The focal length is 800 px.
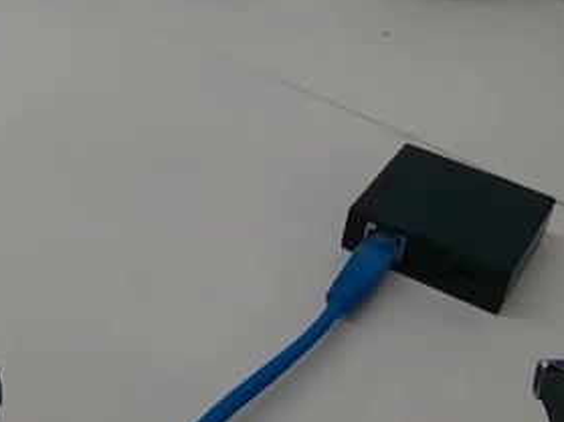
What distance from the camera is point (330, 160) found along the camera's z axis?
0.317 meters

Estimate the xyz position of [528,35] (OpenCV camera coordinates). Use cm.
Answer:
(11.6, -8.2, 40.7)

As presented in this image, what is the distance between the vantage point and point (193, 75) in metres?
0.359

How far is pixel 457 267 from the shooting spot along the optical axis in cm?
25.7

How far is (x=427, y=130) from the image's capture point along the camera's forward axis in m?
0.340

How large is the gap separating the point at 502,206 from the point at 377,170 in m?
0.055

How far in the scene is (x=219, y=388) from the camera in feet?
0.727

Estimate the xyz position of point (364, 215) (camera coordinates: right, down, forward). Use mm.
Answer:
(26, 2, 267)

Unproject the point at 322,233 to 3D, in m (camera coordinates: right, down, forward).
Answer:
(0.014, 0.008, 0.281)

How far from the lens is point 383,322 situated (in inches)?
9.89

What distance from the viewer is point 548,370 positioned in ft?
0.337

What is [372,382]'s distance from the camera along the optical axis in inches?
9.07

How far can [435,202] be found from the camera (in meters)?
0.273
